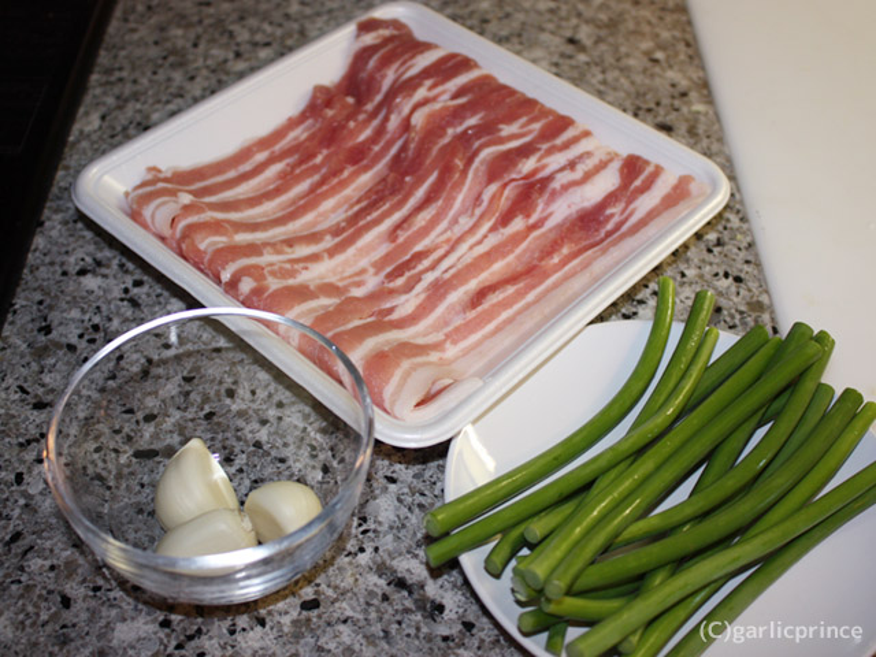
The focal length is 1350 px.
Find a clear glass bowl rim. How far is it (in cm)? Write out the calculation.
Pixel: (223, 559)
Edge pixels: (56, 498), (371, 414)
Size in pixels = sqrt((371 - 56)^2 + (498 - 414)^2) = 326 px
Physical size ≈ 10.2 cm
Depth = focal length * physical size / size in pixels = 1350 * 10.2 / 326 = 42.2 cm
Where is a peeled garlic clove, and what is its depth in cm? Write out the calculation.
Pixel: (208, 535)
Edge pixels: (155, 548), (251, 526)
Size in pixels = sqrt((251 - 155)^2 + (548 - 526)^2) = 98 px
Physical size ≈ 3.2 cm
Depth = focal length * physical size / size in pixels = 1350 * 3.2 / 98 = 44.1 cm
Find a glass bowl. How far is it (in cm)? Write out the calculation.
Pixel: (236, 431)
Edge pixels: (47, 478), (372, 409)
Size in pixels = sqrt((372 - 47)^2 + (478 - 409)^2) = 332 px
Physical size ≈ 11.9 cm
Depth = focal length * physical size / size in pixels = 1350 * 11.9 / 332 = 48.4 cm
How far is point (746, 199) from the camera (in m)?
0.63
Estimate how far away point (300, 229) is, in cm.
59.0
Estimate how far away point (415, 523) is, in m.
0.50
